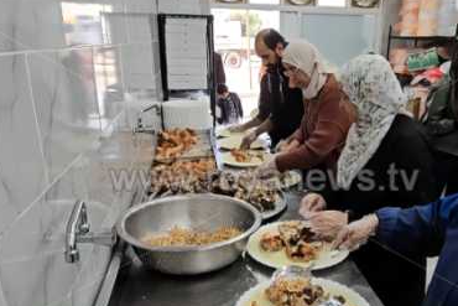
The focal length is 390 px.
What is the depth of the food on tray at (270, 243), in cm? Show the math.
Edges: (259, 242), (283, 242)
Physical size ≈ 8.4 cm
Size in the image = 283 − 259 = 24 px
Depth = focal length × physical size ÷ size in the image = 390 × 8.4 ÷ 24 = 136.5 cm
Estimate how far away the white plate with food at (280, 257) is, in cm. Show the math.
Edges: (244, 248), (349, 251)
Physical size ≈ 34.9 cm
Size in the image = √((349 − 244)² + (251 − 248)²) = 105 px
Depth = focal length × physical size ÷ size in the image = 390 × 34.9 ÷ 105 = 129.6 cm
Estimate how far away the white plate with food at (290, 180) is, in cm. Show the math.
Edges: (279, 179), (302, 179)
Physical size ≈ 12.0 cm
Size in the image = 302 − 279 = 23 px
Depth = focal length × physical size ÷ size in the image = 390 × 12.0 ÷ 23 = 203.5 cm
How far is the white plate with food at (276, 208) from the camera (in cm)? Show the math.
Edges: (284, 195), (262, 220)
Physical size ≈ 14.0 cm
Size in the image = √((284 − 262)² + (220 − 195)²) = 33 px
Depth = focal length × physical size ÷ size in the image = 390 × 14.0 ÷ 33 = 165.5 cm
